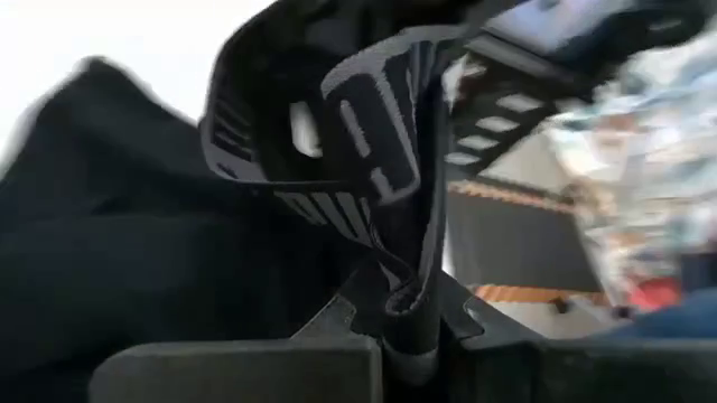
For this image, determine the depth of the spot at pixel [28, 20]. I'd estimate 242 millimetres.
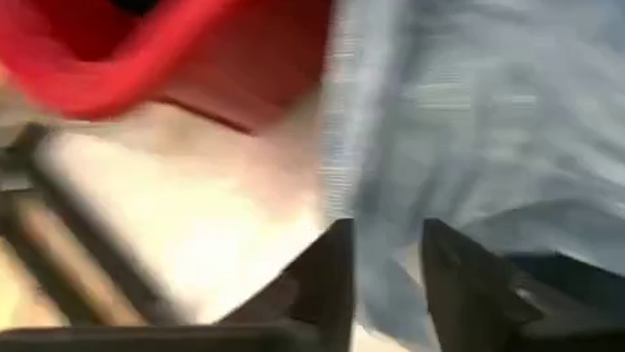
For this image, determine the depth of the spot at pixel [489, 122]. I'd estimate 281 millimetres.
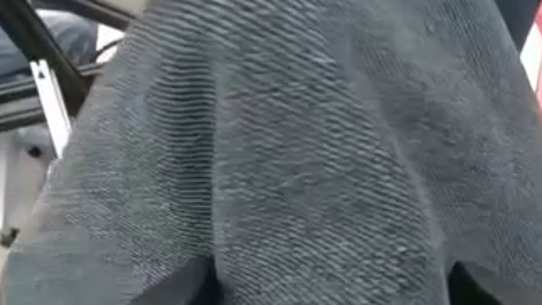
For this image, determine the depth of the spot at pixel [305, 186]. I'd estimate 96 millimetres.
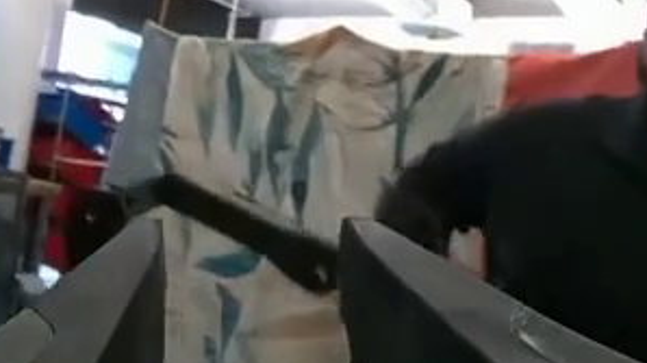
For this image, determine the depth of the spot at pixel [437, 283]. I'd estimate 85 millimetres.
